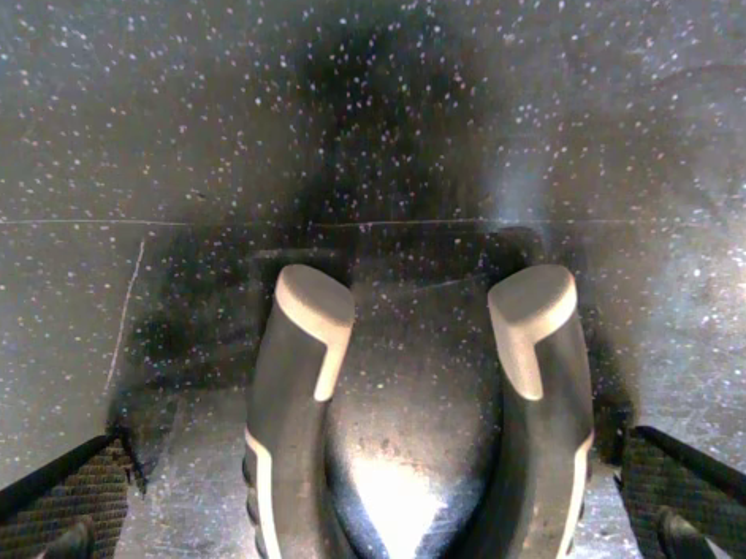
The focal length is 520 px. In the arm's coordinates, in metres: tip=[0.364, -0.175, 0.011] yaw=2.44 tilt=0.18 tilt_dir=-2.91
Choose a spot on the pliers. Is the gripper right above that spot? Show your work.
Pliers: at (521, 526)
Spot straight below the gripper: (362, 465)
Error right in the image ≈ 0.027 m
Error up in the image ≈ -0.004 m
Image right, in the arm's axes = (cos(yaw), sin(yaw)) = (cos(2.44), sin(2.44)) = (-0.764, 0.645)
Image up, in the arm's axes = (-sin(yaw), cos(yaw)) = (-0.645, -0.764)
Move = error right * image right + error up * image up = 0.027 * (-0.764, 0.645) + (-0.004) * (-0.645, -0.764) = (-0.018, 0.020) m
Goal = tip + move = (0.364, -0.175) + (-0.018, 0.020) = (0.346, -0.155) m
Length of the move = sqrt((-0.018)^2 + 0.020^2) = 0.027 m
Lined up (within 0.02 m)? 0.027 >= 0.02, so no
